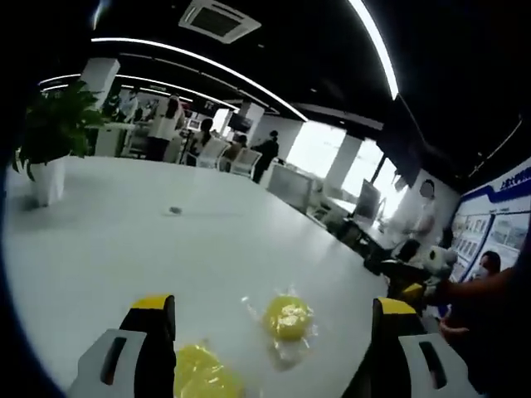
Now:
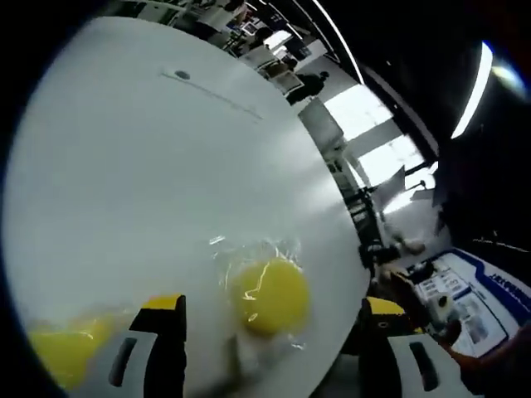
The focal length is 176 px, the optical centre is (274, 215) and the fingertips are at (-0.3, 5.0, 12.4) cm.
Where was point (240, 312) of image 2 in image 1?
[273, 332]
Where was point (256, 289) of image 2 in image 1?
[280, 313]
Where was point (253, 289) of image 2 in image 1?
[277, 314]
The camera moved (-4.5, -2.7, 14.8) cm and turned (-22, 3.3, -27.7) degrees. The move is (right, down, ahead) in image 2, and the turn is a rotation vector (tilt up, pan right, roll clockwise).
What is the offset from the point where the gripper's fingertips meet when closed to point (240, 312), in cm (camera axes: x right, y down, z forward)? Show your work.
Match in image 1: (273, 332)
Lens distortion: too large to triangulate
Depth ≈ 13.5 cm
Right of the camera ≈ -3.0 cm
Down from the camera ≈ 8.4 cm
Offset = (right, down, depth) − fingertips = (-3.0, 8.4, 13.5) − (-0.3, 5.0, 12.4) = (-2.7, 3.4, 1.1) cm
Between the fingers? no
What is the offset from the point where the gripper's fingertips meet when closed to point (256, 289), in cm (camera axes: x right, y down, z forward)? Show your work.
Match in image 1: (280, 313)
Lens distortion: too large to triangulate
Depth ≈ 15.0 cm
Right of the camera ≈ -1.6 cm
Down from the camera ≈ 6.7 cm
Offset = (right, down, depth) − fingertips = (-1.6, 6.7, 15.0) − (-0.3, 5.0, 12.4) = (-1.3, 1.7, 2.6) cm
Between the fingers? no
